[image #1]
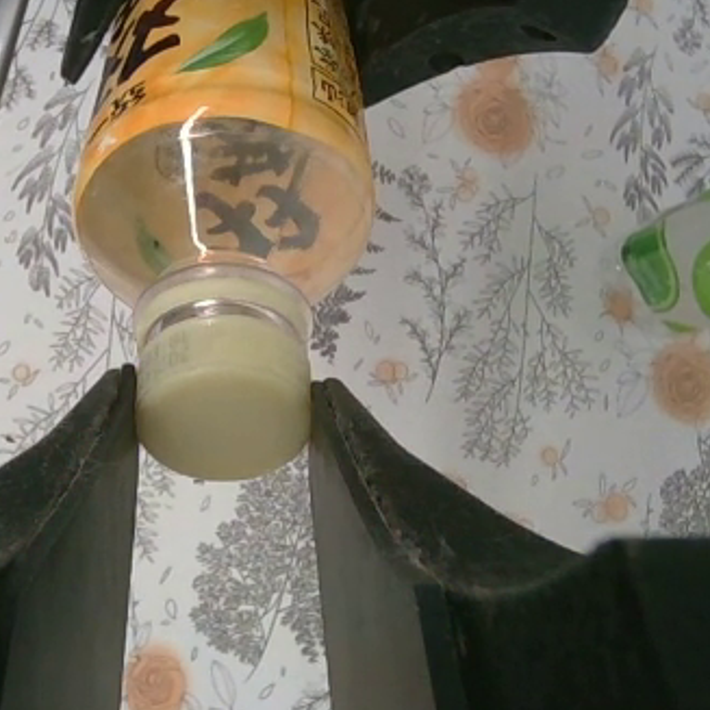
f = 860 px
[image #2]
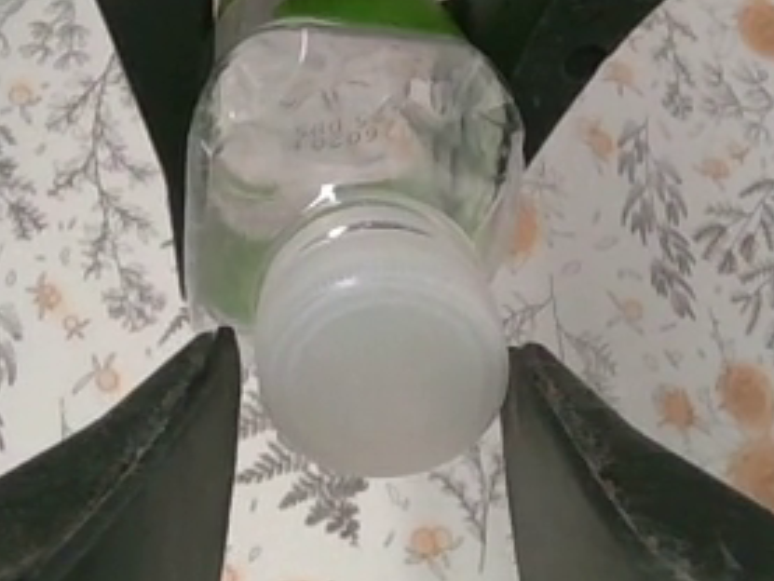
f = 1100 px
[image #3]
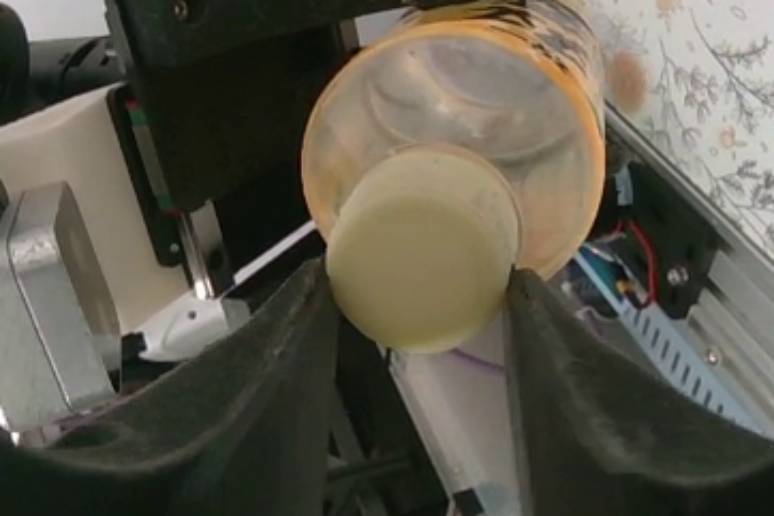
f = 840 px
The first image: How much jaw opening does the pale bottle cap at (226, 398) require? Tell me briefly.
About 2.8 cm across.
